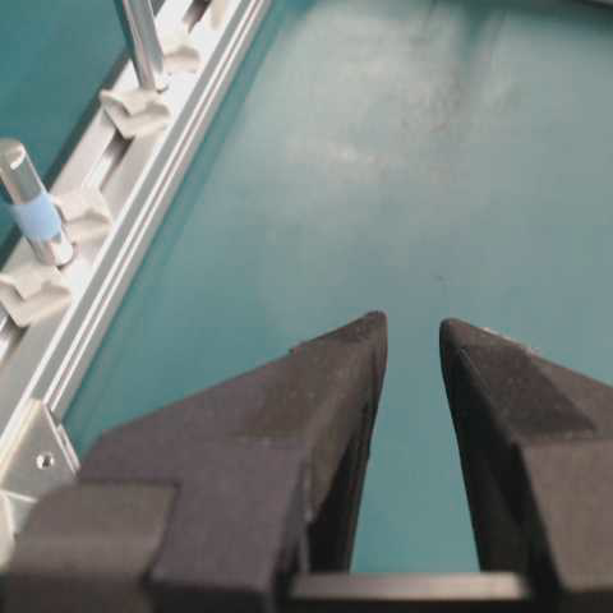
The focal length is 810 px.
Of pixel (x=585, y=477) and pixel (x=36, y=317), pixel (x=36, y=317) is lower.
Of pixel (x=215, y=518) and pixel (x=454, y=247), pixel (x=215, y=518) is higher.
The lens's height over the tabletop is 25.6 cm.
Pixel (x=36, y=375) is 2.7 cm above the tabletop.
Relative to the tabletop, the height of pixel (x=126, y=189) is 2.7 cm.
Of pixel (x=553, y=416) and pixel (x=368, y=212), pixel (x=368, y=212) is lower.
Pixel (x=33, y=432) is 1.9 cm above the tabletop.
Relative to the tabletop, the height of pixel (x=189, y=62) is 3.0 cm.
